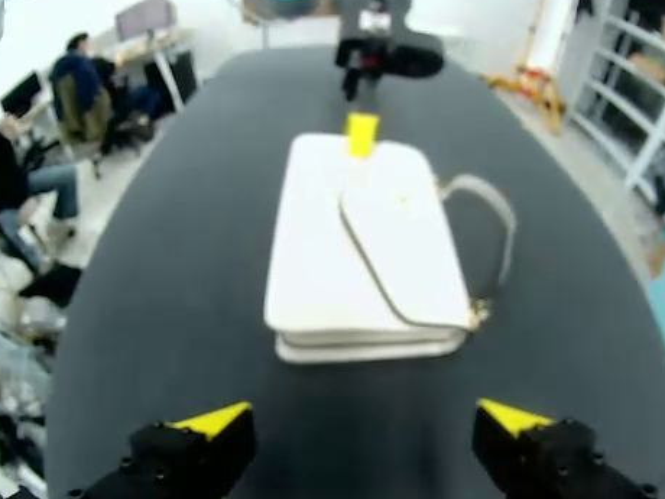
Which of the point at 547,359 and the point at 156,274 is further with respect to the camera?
the point at 156,274

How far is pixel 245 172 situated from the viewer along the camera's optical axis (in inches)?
14.43

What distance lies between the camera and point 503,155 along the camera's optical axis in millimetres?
405

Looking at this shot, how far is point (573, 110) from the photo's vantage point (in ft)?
7.819

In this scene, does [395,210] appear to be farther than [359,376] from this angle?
Yes

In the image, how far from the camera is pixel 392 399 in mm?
194

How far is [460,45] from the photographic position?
2.231 m

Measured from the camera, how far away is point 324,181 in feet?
0.824

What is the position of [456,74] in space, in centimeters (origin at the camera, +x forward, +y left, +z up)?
(67.2, -30.5, 47.4)

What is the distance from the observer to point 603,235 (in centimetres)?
30.5

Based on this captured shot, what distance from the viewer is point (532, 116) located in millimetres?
2329

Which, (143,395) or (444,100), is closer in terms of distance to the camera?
(143,395)

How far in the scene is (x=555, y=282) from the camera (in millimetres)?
255

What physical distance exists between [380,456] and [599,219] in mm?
436

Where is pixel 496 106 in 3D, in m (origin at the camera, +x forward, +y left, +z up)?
(0.545, -0.337, 0.323)

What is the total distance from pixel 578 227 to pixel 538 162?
0.478 feet

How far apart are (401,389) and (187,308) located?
0.622ft

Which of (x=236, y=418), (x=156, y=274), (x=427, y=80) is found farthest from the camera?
(x=427, y=80)

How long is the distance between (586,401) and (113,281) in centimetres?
47.4

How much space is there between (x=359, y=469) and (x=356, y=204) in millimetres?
188

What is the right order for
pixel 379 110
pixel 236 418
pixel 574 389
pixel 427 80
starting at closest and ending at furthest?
pixel 236 418, pixel 574 389, pixel 379 110, pixel 427 80

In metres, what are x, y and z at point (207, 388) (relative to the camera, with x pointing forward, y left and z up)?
(0.200, 0.096, -0.100)

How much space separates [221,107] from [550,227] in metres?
0.570
